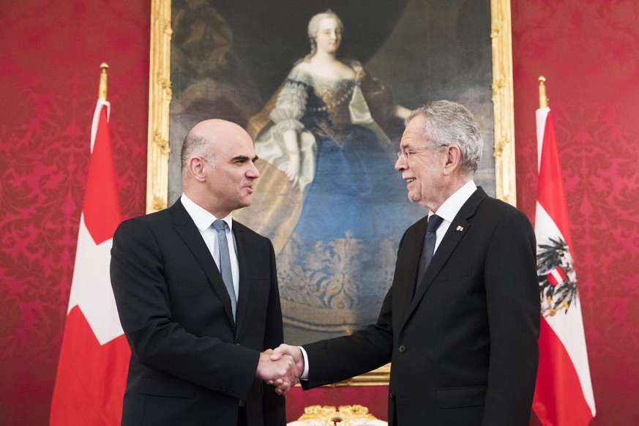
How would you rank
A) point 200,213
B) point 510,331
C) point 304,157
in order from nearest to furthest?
point 510,331, point 200,213, point 304,157

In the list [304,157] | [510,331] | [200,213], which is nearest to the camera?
[510,331]

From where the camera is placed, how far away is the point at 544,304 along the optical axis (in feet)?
13.4

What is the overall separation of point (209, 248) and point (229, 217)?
8.3 inches

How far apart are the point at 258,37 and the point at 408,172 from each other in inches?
93.6

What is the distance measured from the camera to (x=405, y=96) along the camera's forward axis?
471 cm

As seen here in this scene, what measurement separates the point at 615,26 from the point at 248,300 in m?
3.73

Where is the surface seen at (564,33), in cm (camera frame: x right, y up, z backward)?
(176, 129, -493)

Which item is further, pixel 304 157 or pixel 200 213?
pixel 304 157

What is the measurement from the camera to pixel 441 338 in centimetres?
241

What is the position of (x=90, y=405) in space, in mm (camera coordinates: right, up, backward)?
(-1289, -1085, -3867)

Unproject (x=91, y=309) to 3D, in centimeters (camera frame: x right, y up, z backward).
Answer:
(-132, -56, -398)

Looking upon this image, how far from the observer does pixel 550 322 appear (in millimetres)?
4059

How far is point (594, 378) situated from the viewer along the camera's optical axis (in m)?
4.58

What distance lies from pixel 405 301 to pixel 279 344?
0.62 m

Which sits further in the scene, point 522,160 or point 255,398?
point 522,160

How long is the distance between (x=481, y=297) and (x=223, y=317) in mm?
937

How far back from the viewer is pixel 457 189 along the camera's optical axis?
8.82 ft

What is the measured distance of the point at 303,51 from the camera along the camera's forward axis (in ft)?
15.6

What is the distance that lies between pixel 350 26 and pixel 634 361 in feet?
9.77

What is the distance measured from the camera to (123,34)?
4801mm

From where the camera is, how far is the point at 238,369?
7.97ft

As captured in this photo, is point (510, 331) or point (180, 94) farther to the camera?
point (180, 94)
